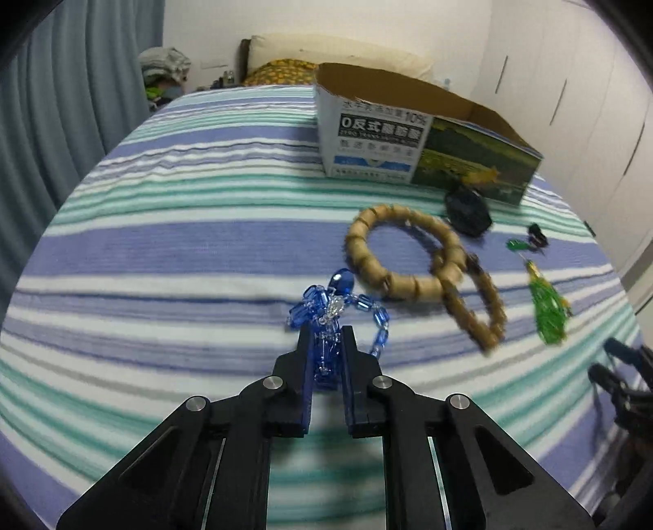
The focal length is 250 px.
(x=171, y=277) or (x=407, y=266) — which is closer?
(x=171, y=277)

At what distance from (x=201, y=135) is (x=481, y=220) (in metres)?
0.337

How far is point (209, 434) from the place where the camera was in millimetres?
57

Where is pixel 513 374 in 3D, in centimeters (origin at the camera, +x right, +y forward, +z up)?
(12.3, 12.0, -6.7)

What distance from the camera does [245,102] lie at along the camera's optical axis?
0.381m

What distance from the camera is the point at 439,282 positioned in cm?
13.9

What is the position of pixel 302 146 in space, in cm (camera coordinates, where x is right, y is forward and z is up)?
(-2.5, 26.1, 14.0)

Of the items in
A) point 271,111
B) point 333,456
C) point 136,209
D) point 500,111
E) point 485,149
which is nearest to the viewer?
point 333,456

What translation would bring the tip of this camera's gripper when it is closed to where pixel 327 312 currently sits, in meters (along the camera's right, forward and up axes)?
(0.002, 0.000, 0.013)

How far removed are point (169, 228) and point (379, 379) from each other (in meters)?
0.171

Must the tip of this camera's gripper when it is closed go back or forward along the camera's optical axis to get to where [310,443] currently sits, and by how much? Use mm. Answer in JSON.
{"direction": "back", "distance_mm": 38}

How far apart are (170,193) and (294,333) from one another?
6.63 inches

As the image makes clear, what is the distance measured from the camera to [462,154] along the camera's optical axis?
0.205m

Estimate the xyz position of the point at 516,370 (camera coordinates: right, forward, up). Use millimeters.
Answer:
(127, 121, -67)

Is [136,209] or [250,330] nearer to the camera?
[250,330]

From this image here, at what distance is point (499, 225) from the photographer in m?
0.223

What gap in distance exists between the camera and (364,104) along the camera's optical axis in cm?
16.9

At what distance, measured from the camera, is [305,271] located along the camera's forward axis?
15.2 centimetres

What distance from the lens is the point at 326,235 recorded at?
175 millimetres

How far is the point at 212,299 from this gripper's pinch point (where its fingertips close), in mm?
66

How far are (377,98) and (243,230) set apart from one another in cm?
31.1

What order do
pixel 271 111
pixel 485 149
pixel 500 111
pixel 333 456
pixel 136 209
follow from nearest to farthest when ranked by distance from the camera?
pixel 333 456 → pixel 136 209 → pixel 485 149 → pixel 271 111 → pixel 500 111

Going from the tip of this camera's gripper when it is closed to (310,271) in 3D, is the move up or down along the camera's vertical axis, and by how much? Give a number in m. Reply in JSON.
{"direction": "up", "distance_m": 0.034}

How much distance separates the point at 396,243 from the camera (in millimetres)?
179

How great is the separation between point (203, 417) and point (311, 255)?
4.67 inches

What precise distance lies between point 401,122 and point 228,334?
20.6 cm

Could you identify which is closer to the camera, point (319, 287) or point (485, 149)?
point (319, 287)
